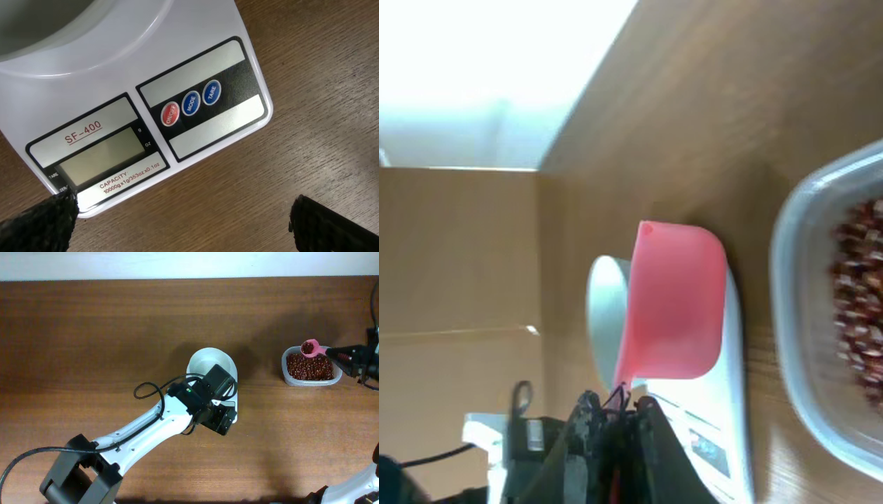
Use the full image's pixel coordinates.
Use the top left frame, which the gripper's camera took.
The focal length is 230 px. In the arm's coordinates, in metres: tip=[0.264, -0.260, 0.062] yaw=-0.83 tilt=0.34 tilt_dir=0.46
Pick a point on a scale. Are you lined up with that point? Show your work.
Scale: at (194, 139)
Where the gripper would land: (178, 165)
Gap right in the image: about 0.011 m
Gap up in the image: about 0.017 m
Image right, in the arm's axes = (cos(yaw), sin(yaw)) = (cos(-0.83), sin(-0.83)) = (0.675, -0.738)
Image up, in the arm's axes = (-sin(yaw), cos(yaw)) = (0.738, 0.675)
Move = gap right * image right + gap up * image up = 0.011 * (0.675, -0.738) + 0.017 * (0.738, 0.675) = (0.020, 0.003) m
Goal = tip + move = (0.264, -0.260) + (0.020, 0.003) = (0.284, -0.257) m
Length of the move = sqrt(0.020^2 + 0.003^2) = 0.02022 m
Lined up (within 0.02 m)? 0.02022 >= 0.02, so no
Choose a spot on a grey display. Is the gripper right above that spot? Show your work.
Grey display: at (100, 157)
Where the gripper would land: (178, 165)
Gap right in the image: about -0.049 m
Gap up in the image: about 0.007 m
Image right, in the arm's axes = (cos(yaw), sin(yaw)) = (cos(-0.83), sin(-0.83)) = (0.675, -0.738)
Image up, in the arm's axes = (-sin(yaw), cos(yaw)) = (0.738, 0.675)
Move = gap right * image right + gap up * image up = -0.049 * (0.675, -0.738) + 0.007 * (0.738, 0.675) = (-0.028, 0.041) m
Goal = tip + move = (0.264, -0.260) + (-0.028, 0.041) = (0.236, -0.219) m
Length of the move = sqrt((-0.028)^2 + 0.041^2) = 0.050 m
Lined up (within 0.02 m)? 0.050 >= 0.02, so no
